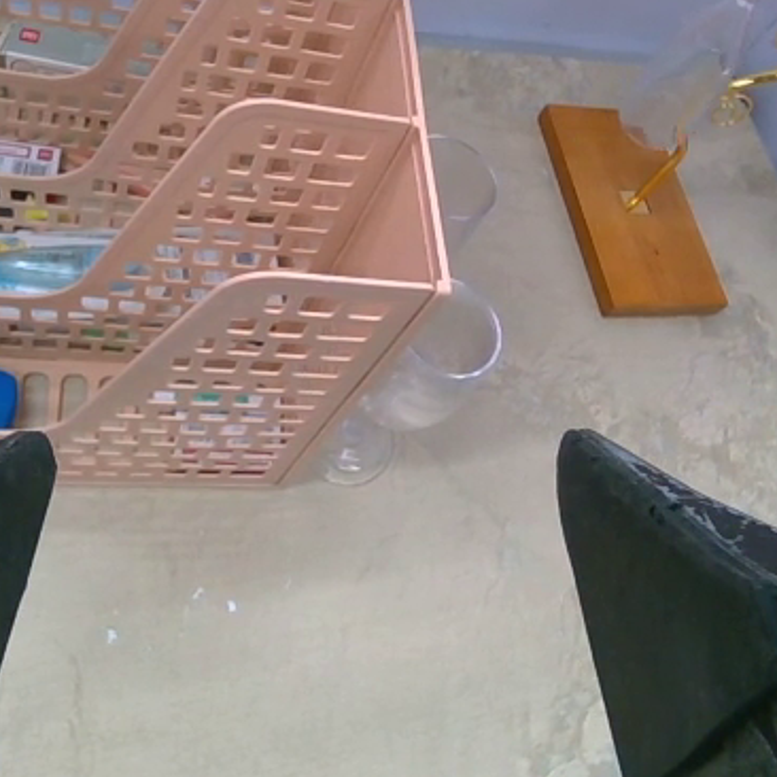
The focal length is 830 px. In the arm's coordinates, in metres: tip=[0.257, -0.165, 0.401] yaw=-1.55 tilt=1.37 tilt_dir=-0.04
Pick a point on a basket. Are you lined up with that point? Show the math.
Basket: pixel (245, 139)
Going straight down, the gripper lands at: (131, 686)
Error right in the picture ~ 0.004 m
Error up in the picture ~ 0.187 m
Picture right, in the arm's axes = (cos(yaw), sin(yaw)) = (cos(-1.55), sin(-1.55)) = (0.021, -1.000)
Picture up, in the arm's axes = (-sin(yaw), cos(yaw)) = (1.000, 0.021)
Move = error right * picture right + error up * picture up = 0.004 * (0.021, -1.000) + 0.187 * (1.000, 0.021) = (0.187, 0.000) m
New position = tip + move = (0.257, -0.165) + (0.187, 0.000) = (0.444, -0.165) m
Length of the move = sqrt(0.187**2 + 0.000**2) = 0.187 m
Lined up (within 0.02 m)? 0.187 >= 0.02, so no
